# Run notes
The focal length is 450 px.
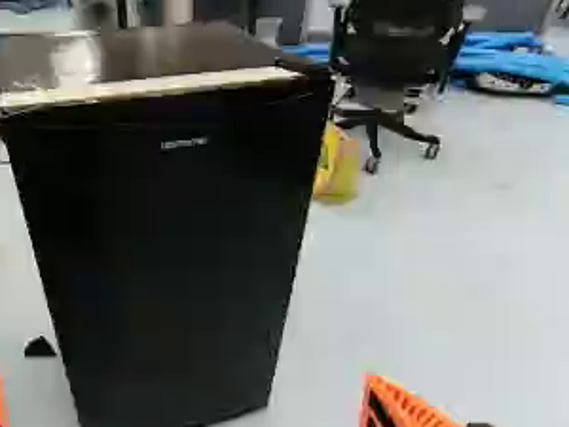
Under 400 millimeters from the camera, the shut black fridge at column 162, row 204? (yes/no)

No.

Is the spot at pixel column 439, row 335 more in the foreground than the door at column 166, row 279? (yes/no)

No.

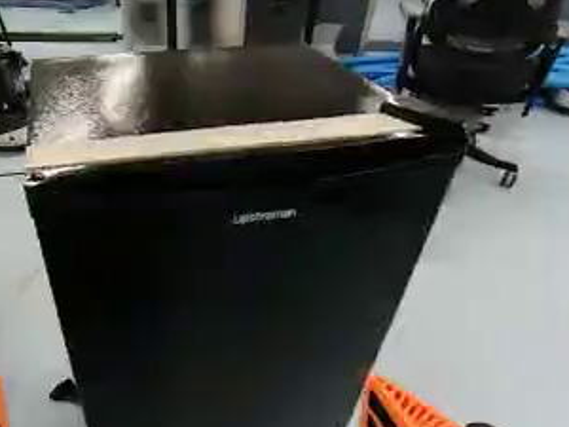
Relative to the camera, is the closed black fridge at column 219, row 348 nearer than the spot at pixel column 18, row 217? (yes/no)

Yes.

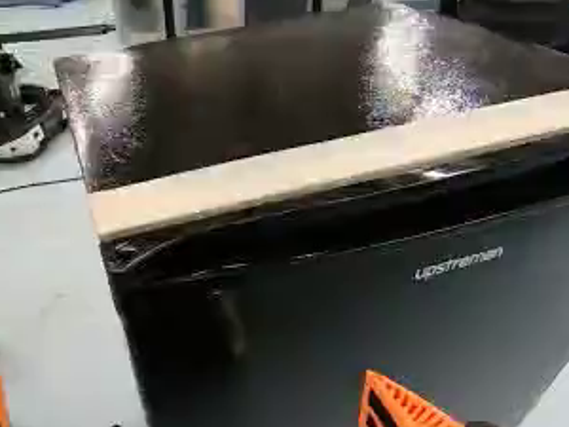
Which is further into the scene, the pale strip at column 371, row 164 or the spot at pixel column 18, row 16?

The spot at pixel column 18, row 16.

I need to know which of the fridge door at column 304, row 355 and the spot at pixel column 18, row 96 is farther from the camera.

The spot at pixel column 18, row 96 is further.

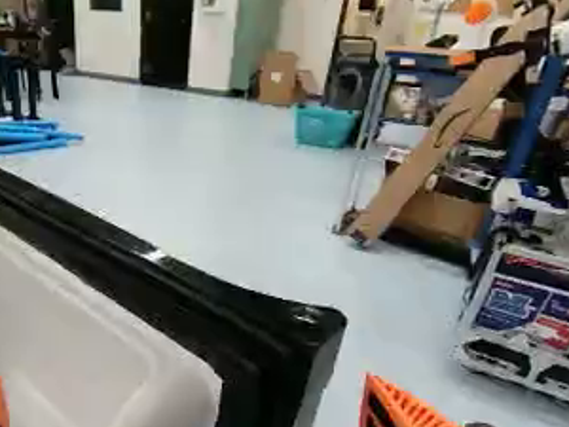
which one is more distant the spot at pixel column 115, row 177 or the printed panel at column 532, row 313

The farther one is the spot at pixel column 115, row 177.

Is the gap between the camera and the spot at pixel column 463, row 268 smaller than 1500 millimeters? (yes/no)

No.

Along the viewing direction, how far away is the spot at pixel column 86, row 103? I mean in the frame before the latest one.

Around 401 millimeters.

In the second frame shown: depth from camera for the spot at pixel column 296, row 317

588 millimeters, roughly.

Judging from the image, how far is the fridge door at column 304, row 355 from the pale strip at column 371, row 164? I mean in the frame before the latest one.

Roughly 135 millimeters in a straight line.

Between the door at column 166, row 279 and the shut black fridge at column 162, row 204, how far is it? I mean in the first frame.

approx 143 millimeters

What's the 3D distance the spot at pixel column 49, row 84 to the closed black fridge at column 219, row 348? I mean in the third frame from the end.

My estimate is 414 millimeters.

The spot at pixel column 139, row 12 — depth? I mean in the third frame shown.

The camera is 3183 millimeters from the spot at pixel column 139, row 12.

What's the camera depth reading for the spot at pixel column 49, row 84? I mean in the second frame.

The depth is 582 millimeters.

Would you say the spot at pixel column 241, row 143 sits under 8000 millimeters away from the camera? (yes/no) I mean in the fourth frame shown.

Yes.

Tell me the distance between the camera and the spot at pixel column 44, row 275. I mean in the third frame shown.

It's roughly 1329 millimeters from the lens.

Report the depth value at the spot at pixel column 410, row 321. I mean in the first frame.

Estimated at 1428 millimeters.

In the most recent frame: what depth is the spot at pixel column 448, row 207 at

2399 millimeters.

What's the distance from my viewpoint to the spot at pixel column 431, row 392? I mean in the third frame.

Around 438 millimeters.

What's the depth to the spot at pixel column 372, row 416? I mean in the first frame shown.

It's roughly 184 millimeters from the lens.

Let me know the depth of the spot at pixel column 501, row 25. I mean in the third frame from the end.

I'd say 1981 millimeters.

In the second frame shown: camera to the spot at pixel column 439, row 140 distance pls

Estimated at 542 millimeters.

